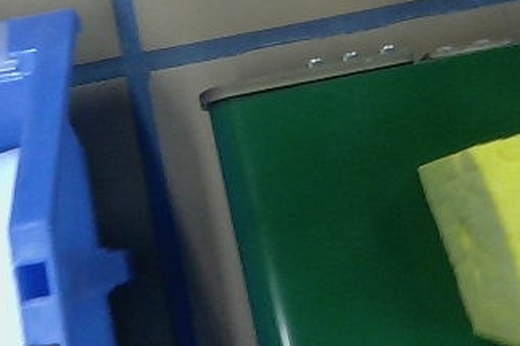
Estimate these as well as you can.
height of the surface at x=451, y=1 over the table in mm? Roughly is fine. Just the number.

0

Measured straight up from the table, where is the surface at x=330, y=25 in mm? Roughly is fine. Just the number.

0

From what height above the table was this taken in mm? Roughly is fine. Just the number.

337

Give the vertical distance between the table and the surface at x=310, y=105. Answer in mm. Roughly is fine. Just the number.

70

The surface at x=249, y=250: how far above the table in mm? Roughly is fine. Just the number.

65

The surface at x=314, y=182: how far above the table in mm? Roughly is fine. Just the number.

69

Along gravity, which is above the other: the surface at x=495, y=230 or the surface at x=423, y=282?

surface at x=495, y=230

